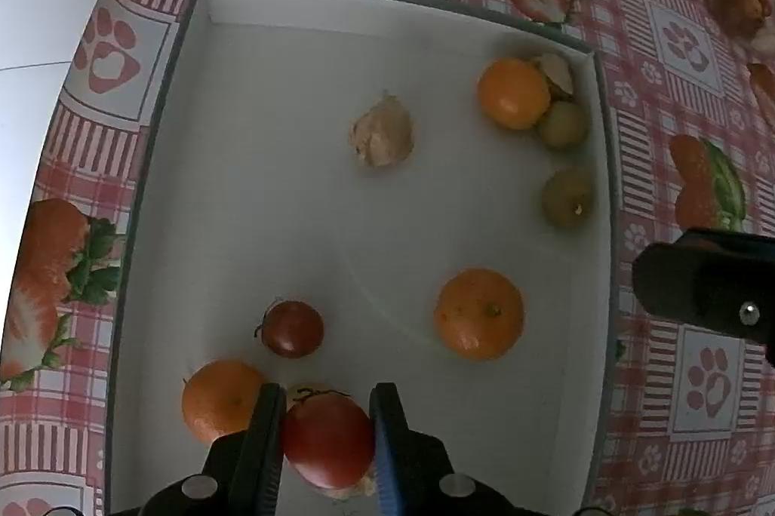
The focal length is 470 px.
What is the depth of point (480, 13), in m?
0.191
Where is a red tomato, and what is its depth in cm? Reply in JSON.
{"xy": [327, 441], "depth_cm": 10.7}
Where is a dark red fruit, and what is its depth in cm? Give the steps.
Position in the image: (292, 328)
Endpoints: (264, 313), (320, 346)
Size in the image = √((320 − 264)² + (346 − 313)²) = 65 px
Real size ≈ 2.6 cm
Distance = focal length × real size / size in the image = 470 × 2.6 / 65 = 18.8 cm
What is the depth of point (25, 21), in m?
0.778
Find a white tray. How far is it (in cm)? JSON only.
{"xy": [179, 130], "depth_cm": 19.8}
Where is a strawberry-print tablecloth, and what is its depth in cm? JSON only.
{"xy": [707, 379], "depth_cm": 20.7}
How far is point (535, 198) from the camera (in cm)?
21.0
